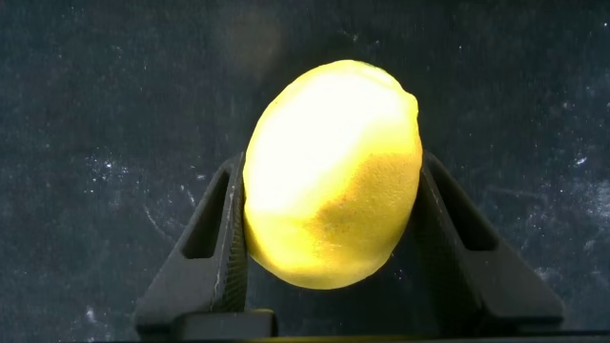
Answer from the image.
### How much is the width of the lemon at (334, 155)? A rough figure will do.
The real width of the lemon at (334, 155) is roughly 52mm.

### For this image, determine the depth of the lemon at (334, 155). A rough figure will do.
The depth of the lemon at (334, 155) is 82mm.

